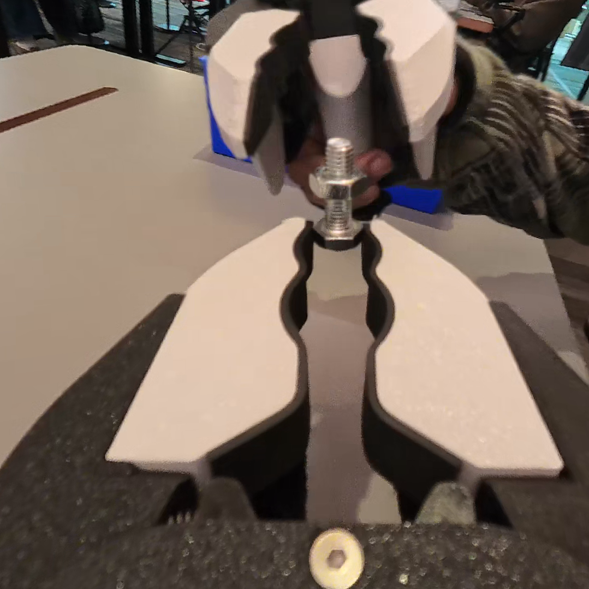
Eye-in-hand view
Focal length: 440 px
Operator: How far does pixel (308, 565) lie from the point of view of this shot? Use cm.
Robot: 5.2 cm
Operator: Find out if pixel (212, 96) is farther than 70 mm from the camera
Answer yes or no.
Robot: Yes
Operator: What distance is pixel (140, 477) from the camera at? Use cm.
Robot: 6.6 cm
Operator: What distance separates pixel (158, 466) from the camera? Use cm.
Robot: 6.7 cm
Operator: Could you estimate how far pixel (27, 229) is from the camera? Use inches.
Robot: 14.2 in
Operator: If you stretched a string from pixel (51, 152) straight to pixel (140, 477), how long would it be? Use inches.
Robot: 18.9 in
